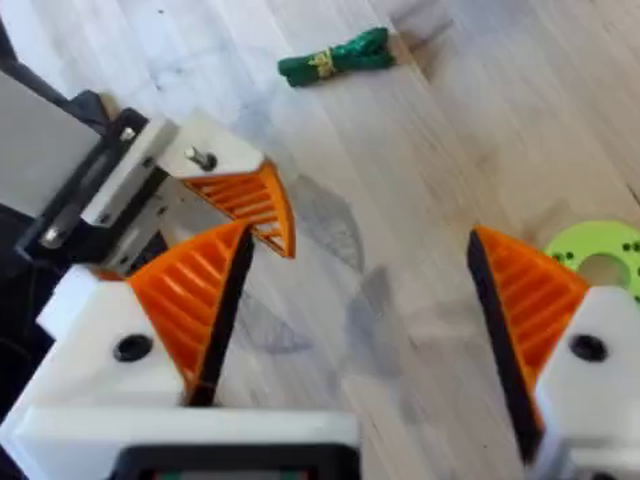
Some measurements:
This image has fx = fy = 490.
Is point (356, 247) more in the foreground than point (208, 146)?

no

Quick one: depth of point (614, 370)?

0.111 metres

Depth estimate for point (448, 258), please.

0.406 metres

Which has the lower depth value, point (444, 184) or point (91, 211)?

point (91, 211)

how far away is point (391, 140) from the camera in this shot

0.429 metres

